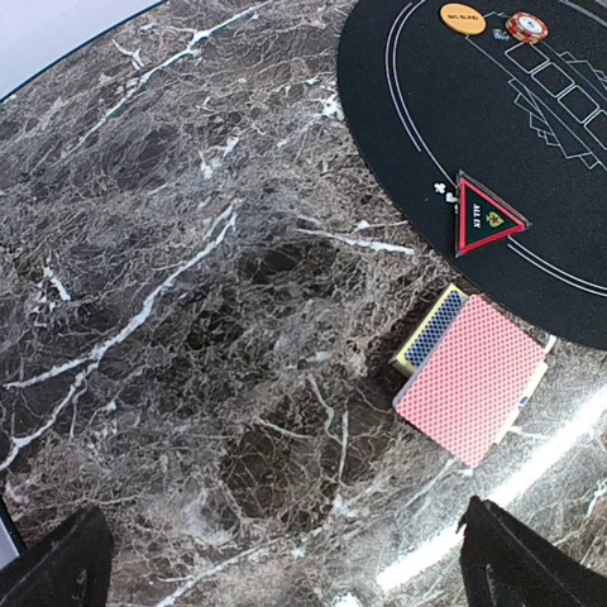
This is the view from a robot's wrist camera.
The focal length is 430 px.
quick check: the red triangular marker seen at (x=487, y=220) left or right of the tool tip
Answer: right
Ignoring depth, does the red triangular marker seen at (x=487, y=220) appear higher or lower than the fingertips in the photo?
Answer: higher
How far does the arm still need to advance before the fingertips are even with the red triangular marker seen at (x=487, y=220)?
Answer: 0.232 m
